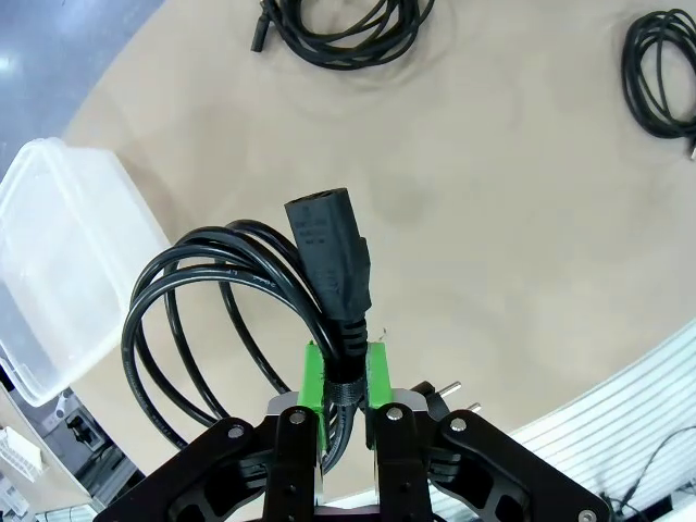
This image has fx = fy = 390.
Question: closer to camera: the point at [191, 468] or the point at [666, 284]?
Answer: The point at [191, 468]

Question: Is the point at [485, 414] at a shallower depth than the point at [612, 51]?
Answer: No

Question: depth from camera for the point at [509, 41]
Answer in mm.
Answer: 278 millimeters

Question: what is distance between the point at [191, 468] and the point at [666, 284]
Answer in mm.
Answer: 428 millimeters

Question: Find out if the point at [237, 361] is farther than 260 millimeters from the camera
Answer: Yes

